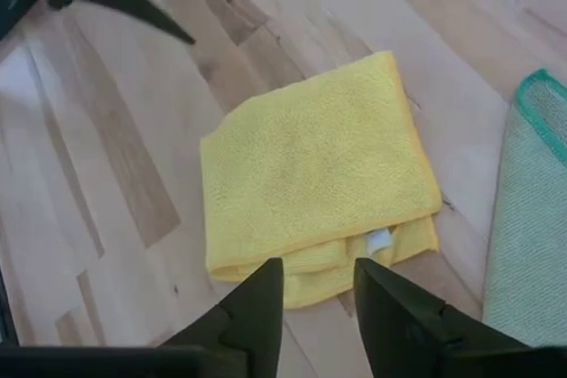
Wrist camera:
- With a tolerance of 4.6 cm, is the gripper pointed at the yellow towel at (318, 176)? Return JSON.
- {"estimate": true}
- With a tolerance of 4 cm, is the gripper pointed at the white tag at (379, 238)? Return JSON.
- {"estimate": false}
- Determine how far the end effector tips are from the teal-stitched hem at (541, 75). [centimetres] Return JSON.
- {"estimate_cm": 24.0}
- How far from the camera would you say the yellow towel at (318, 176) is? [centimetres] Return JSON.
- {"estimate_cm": 27.8}
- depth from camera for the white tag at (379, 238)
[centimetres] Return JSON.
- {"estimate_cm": 26.2}
